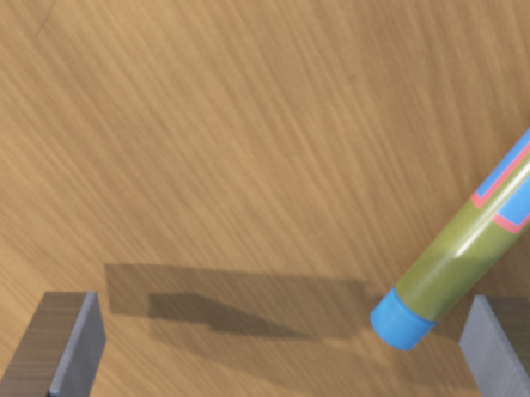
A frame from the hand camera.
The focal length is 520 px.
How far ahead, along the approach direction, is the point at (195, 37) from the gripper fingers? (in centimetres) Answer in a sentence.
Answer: In the gripper's forward direction, the gap from the tips to the point at (195, 37) measures 1.5 cm.
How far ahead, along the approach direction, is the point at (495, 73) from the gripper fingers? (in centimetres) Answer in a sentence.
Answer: In the gripper's forward direction, the gap from the tips to the point at (495, 73) measures 1.5 cm.
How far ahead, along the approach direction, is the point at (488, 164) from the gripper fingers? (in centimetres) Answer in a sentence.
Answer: In the gripper's forward direction, the gap from the tips to the point at (488, 164) measures 1.4 cm.
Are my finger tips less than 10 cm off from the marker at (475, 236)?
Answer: Yes
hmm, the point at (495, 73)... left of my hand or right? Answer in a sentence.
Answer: With the gripper as reference, the point at (495, 73) sits to the right.
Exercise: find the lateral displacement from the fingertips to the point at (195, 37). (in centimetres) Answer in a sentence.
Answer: The TCP must translate sideways to align with the point at (195, 37), by 2.1 cm to the left.
